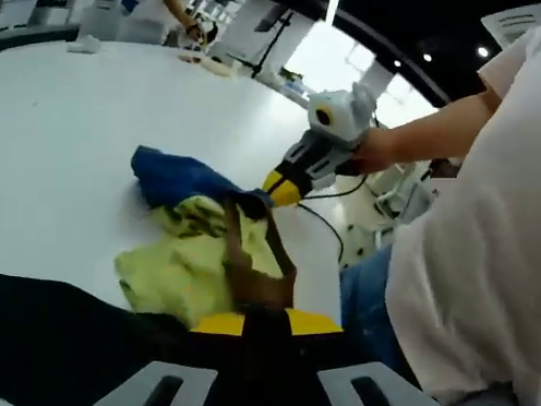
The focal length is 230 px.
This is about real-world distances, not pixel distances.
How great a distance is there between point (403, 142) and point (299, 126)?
30.34 inches

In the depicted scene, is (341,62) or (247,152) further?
(341,62)

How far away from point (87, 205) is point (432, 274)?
348 mm

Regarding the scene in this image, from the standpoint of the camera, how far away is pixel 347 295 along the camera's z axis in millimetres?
296

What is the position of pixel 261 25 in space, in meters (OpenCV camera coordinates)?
(-0.086, -1.645, 1.690)

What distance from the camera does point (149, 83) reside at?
1.684ft

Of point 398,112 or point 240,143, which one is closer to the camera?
point 240,143

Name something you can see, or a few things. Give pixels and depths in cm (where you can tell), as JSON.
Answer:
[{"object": "yellow cloth", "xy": [173, 266], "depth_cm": 17.8}, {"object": "brown band", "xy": [242, 272]}, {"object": "pale shirt", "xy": [495, 228]}, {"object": "dark template", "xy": [26, 326]}]

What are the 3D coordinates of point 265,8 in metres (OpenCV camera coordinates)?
(-0.109, -4.295, 3.770)

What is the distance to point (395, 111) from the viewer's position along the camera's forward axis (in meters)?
4.785

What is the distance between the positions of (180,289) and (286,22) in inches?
87.85

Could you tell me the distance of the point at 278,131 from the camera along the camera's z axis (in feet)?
2.480

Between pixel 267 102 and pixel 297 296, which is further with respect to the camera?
pixel 267 102

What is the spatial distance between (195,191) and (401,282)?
0.763ft

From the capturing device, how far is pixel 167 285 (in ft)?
0.540

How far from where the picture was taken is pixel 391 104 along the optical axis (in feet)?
15.575

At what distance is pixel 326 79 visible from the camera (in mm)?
4859

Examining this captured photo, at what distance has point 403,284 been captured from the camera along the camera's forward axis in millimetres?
205
